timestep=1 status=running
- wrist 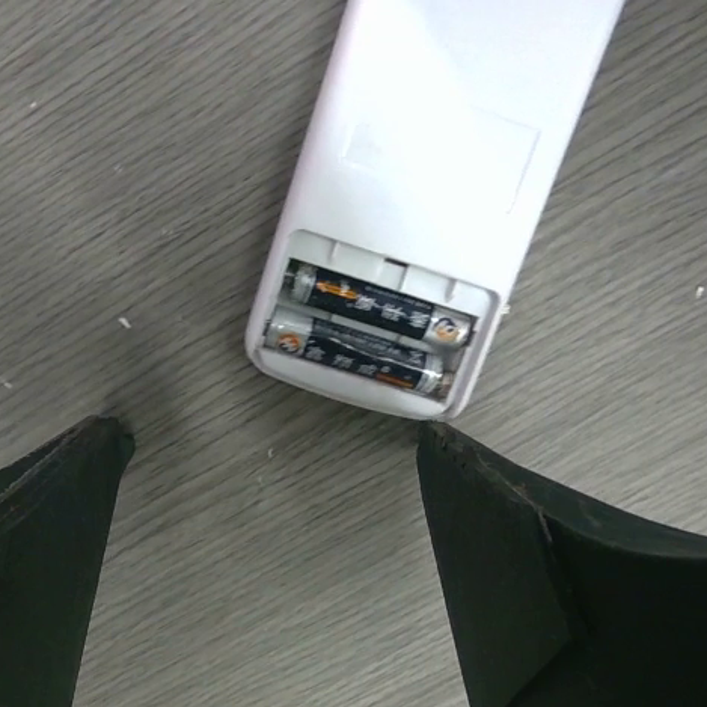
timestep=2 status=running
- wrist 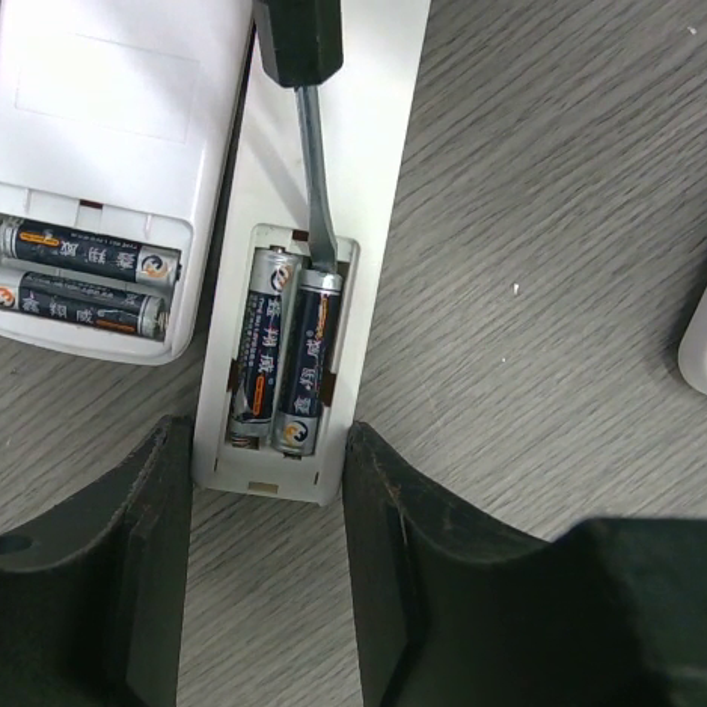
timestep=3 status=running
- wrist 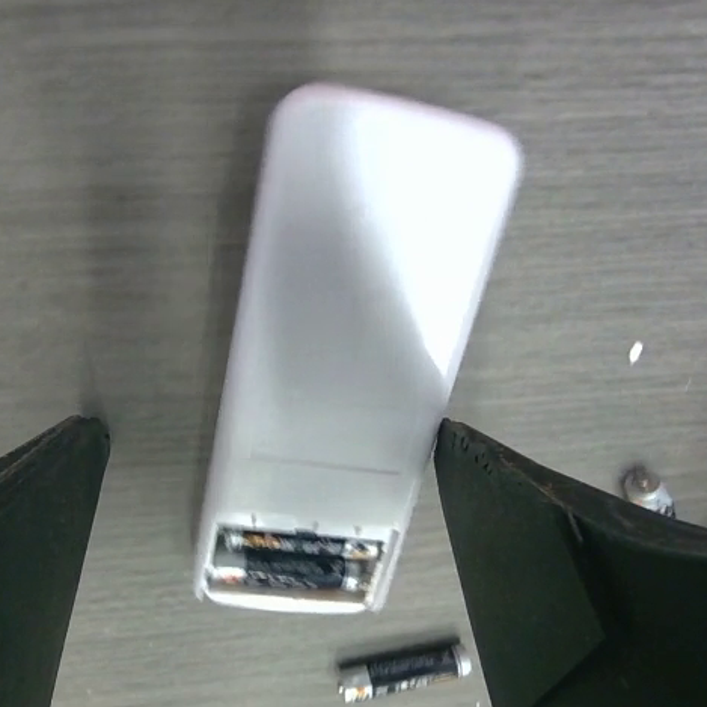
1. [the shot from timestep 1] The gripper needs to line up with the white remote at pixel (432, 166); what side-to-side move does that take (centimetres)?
right by 3.5
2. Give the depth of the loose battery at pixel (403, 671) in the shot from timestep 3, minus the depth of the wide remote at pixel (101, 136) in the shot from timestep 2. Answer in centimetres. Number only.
5.9
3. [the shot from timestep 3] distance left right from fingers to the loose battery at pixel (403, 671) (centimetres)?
right by 4.2
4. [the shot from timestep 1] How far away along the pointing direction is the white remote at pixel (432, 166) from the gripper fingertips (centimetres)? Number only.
2.9
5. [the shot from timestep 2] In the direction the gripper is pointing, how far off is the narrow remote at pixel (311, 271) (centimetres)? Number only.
1.7
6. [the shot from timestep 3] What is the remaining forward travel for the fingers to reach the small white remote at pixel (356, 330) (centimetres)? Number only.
0.8
